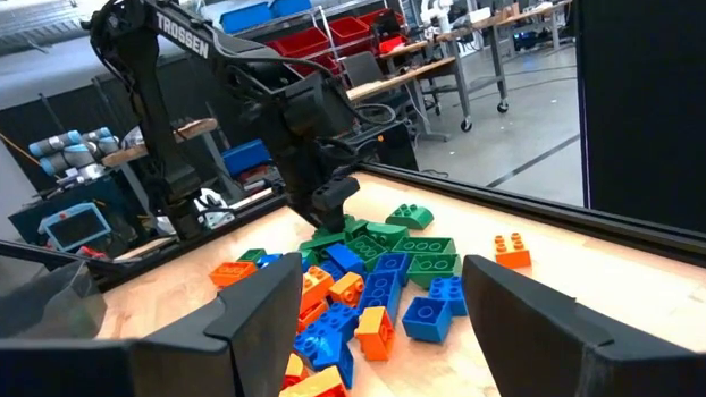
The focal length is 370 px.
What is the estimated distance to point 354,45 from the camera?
494.2 cm

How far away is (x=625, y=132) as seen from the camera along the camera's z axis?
1.299m

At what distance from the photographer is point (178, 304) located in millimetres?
517

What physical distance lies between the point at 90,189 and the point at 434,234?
8.464ft

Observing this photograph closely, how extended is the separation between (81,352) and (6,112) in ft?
18.316

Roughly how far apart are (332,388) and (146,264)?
1.817 feet

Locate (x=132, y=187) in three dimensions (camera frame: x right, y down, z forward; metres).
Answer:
(-1.550, -0.075, 2.568)

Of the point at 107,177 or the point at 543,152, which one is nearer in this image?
the point at 107,177

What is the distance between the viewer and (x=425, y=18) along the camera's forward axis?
362.3 cm

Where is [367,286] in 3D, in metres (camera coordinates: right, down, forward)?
(0.014, 0.088, 0.365)

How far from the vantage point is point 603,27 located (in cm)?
121.4

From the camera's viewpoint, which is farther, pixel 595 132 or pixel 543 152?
pixel 543 152

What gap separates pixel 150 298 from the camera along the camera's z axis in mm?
566

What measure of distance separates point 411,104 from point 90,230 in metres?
3.395

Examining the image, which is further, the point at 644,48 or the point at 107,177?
the point at 107,177

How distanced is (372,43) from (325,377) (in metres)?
5.155

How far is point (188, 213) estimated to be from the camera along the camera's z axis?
2.291 feet

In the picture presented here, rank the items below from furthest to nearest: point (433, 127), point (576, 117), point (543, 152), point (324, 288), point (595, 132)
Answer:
point (433, 127) → point (576, 117) → point (543, 152) → point (595, 132) → point (324, 288)

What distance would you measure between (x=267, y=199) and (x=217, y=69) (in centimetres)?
39.6

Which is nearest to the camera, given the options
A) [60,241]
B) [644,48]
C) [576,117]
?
[644,48]

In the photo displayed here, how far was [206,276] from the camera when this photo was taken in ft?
1.890

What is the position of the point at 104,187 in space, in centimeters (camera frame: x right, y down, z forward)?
(-161.3, -7.0, 237.5)

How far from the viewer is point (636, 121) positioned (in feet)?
4.093
